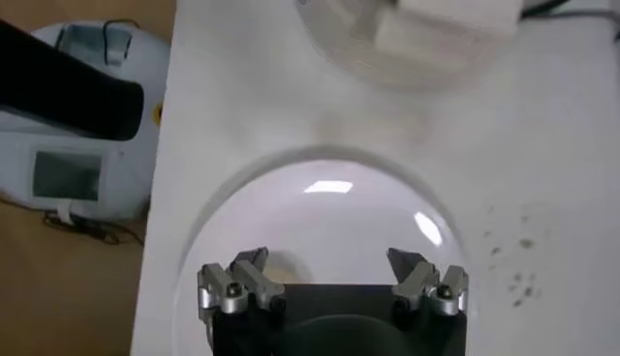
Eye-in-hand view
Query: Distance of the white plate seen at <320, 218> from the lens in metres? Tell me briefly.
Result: 0.366 meters, roughly.
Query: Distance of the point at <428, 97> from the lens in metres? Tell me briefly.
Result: 0.408 meters, roughly.
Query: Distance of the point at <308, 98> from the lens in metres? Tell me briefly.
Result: 0.395 meters, roughly.
